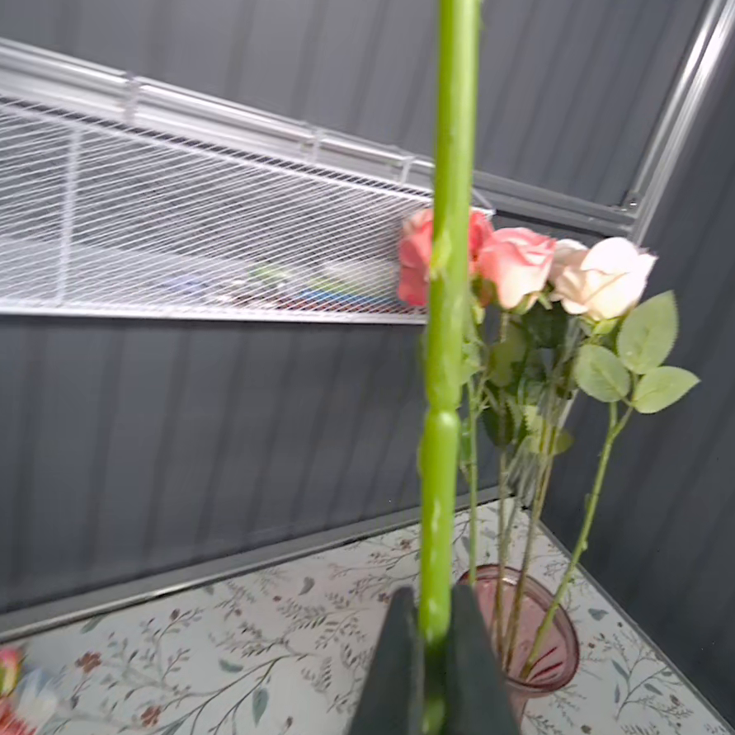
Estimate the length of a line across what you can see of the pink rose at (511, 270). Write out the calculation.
Actual span ≈ 5.4 cm
Edge pixels: (500, 304), (525, 228)
Span in the image = √((525 - 500)² + (304 - 228)²) = 80 px
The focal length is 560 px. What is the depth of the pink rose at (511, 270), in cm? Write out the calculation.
Distance = focal length · actual span / span in the image = 560 · 5.4 / 80 = 37.8 cm
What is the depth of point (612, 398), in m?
0.419
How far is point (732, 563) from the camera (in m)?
0.715
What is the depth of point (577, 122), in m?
0.689
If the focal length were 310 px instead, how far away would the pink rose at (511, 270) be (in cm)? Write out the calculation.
Distance = focal length · actual span / span in the image = 310 · 5.4 / 80 = 20.9 cm
